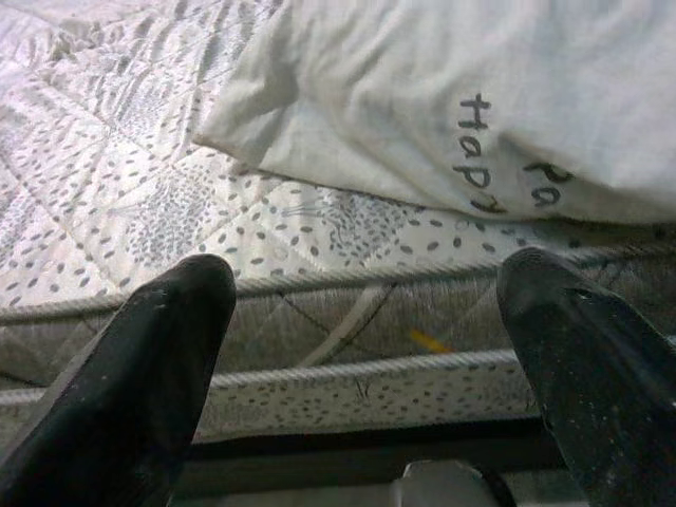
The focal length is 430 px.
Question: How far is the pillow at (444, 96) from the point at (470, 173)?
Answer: It comes to 4.6 centimeters.

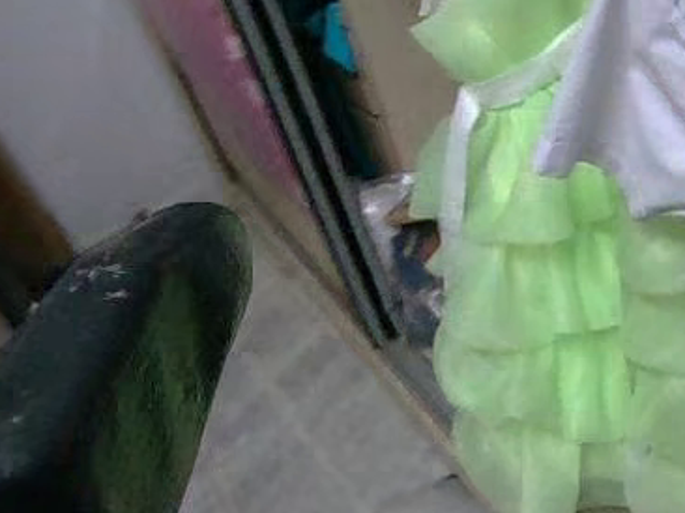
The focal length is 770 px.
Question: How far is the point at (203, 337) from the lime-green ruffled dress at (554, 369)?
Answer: It comes to 65.4 centimeters.

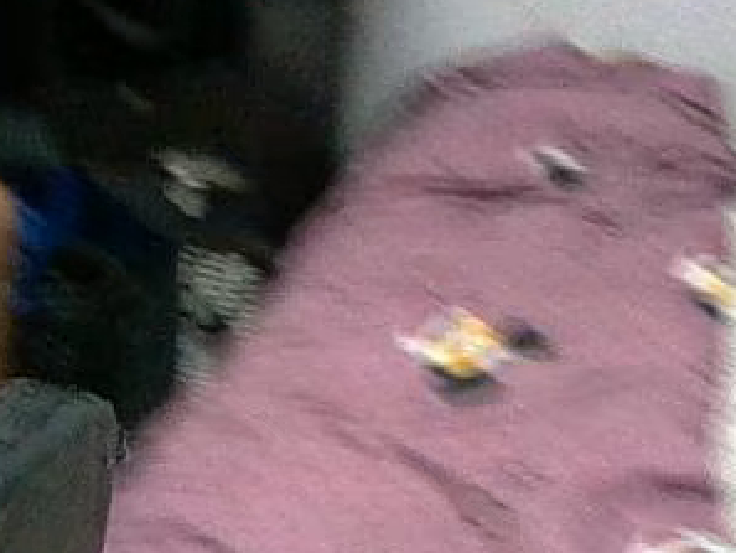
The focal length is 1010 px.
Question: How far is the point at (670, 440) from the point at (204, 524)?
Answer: It comes to 35.7 centimeters.

